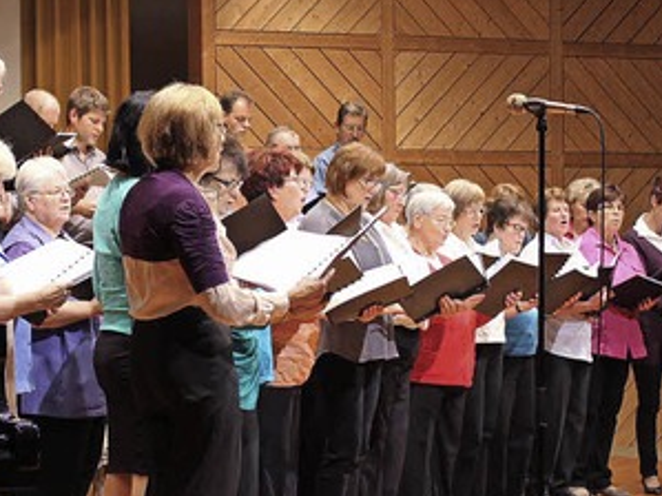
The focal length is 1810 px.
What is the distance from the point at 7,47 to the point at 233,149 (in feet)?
16.2

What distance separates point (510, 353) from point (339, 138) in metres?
1.91

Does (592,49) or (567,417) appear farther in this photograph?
(592,49)

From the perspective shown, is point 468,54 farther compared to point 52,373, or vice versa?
point 468,54

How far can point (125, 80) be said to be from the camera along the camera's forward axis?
10487 mm

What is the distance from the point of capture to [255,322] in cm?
406

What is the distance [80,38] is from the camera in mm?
10347

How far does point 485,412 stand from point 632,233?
1.82 m

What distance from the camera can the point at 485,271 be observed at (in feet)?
22.6

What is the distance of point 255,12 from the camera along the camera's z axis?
10816 mm

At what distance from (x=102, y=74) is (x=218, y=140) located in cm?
641

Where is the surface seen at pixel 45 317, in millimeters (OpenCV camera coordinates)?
(-772, 188, 4876)

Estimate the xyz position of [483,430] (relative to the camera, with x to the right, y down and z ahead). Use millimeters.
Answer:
(596, 714, 7103)

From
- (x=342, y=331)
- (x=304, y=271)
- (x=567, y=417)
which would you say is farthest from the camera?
(x=567, y=417)

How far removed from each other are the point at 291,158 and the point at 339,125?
2.92 m

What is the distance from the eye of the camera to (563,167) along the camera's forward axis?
38.5 feet

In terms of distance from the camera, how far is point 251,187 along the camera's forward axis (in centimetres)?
592

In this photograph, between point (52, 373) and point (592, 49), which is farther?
point (592, 49)

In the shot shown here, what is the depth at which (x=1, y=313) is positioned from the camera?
4.34 metres

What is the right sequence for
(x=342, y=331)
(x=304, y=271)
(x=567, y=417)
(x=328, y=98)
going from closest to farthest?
(x=304, y=271) < (x=342, y=331) < (x=567, y=417) < (x=328, y=98)

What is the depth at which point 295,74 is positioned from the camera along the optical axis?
35.7 ft

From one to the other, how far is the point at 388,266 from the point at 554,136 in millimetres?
6358

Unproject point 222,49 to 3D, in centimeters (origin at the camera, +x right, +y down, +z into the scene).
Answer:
(-64, -117, 1069)
